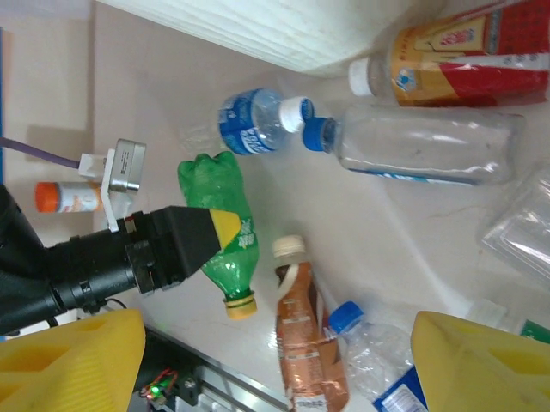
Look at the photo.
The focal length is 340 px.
(1) In the real world, how wide is the blue cap located at column 346, row 317?
Solution: Approximately 1.8 cm.
(2) Is the green plastic bottle located at column 210, row 180 nearer to the camera than the brown bottle located at column 312, row 366, or the other way round?
Solution: The brown bottle.
(3) please estimate depth for the blue cap located at column 346, row 317
Solution: Approximately 29.2 cm.
(4) longest dimension the blue cap located at column 346, row 317
Solution: Approximately 3.0 cm.
